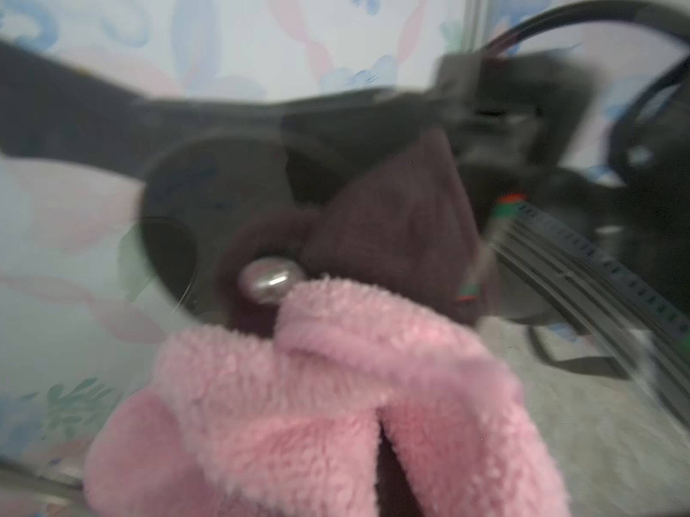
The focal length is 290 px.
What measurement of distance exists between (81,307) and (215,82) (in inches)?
10.72

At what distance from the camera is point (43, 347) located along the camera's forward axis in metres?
0.32

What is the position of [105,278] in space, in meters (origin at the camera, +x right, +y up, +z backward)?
(-0.264, -0.021, -0.332)

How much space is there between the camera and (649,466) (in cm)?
35.1

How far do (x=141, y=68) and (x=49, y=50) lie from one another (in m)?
0.06

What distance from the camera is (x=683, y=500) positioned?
12.60 inches

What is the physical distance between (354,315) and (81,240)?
1.206 feet

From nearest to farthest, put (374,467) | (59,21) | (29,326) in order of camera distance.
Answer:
(374,467), (59,21), (29,326)

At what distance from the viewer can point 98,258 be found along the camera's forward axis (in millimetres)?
322

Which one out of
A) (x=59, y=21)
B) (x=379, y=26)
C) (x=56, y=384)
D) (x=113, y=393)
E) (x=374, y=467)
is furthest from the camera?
(x=379, y=26)

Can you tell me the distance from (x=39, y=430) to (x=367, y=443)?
18.77 inches

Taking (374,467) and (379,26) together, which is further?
(379,26)

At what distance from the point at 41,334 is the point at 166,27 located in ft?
1.04

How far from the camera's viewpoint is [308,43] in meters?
0.37

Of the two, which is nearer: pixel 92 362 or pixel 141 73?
pixel 141 73

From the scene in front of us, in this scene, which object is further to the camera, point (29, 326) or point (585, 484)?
point (585, 484)

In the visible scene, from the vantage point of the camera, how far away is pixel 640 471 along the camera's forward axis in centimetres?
34.7

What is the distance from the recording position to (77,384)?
35.2cm

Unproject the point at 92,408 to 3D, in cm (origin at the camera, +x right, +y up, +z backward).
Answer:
(-31.2, -17.5, -37.0)

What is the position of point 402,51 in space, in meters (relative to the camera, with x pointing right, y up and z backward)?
(0.091, 0.306, -0.458)

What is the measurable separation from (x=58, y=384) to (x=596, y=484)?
651 millimetres

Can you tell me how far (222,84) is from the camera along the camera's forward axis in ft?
1.09

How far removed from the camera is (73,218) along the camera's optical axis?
0.30m
